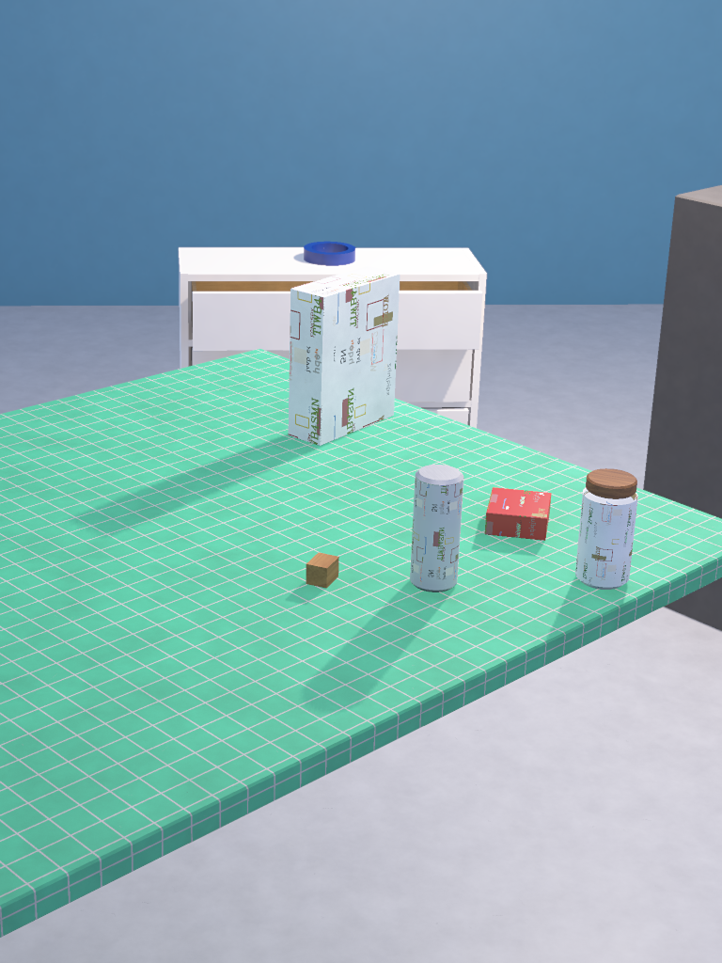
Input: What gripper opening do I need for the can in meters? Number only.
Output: 0.05
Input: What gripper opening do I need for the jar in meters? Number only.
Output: 0.06
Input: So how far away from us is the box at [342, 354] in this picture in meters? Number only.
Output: 2.15
